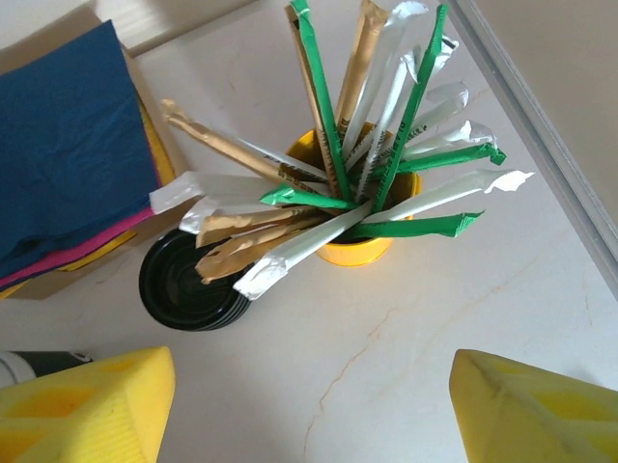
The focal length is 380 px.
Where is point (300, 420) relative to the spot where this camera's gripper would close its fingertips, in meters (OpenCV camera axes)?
(-0.007, 0.136, 0.245)

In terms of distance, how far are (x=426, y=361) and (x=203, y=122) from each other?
332 mm

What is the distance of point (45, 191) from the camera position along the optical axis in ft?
1.134

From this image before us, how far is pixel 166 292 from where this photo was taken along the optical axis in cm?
32.7

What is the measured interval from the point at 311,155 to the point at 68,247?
23.4cm

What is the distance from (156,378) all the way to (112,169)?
308 mm

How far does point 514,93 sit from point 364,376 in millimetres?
327

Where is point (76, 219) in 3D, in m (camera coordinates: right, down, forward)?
(-0.206, -0.011, 0.336)

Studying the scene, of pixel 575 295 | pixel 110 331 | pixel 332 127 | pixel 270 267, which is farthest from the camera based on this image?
pixel 110 331

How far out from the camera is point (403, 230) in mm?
220

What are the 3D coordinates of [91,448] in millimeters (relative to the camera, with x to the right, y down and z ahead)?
(-35, 36, 62)

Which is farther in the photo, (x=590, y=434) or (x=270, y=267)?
(x=270, y=267)

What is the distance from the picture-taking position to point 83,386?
2.82 inches

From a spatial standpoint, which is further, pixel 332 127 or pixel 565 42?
pixel 565 42

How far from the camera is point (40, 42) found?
409 mm

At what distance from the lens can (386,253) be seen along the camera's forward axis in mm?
357

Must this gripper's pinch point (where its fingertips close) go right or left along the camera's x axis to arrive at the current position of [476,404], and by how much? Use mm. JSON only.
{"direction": "right", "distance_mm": 35}

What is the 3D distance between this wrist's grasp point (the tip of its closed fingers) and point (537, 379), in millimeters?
49

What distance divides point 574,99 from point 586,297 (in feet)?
0.600

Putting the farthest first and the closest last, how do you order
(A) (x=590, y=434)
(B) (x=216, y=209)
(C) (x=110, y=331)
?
(C) (x=110, y=331) → (B) (x=216, y=209) → (A) (x=590, y=434)

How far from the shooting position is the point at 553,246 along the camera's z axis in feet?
1.111

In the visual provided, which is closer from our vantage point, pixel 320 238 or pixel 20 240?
pixel 320 238

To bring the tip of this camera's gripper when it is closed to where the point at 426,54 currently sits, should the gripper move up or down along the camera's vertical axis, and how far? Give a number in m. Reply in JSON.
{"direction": "up", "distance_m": 0.120}

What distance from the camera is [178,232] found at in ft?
1.080

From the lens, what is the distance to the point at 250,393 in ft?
1.148

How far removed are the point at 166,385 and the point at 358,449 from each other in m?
0.292

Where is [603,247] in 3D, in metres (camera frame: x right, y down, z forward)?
(0.276, 0.015, 0.350)
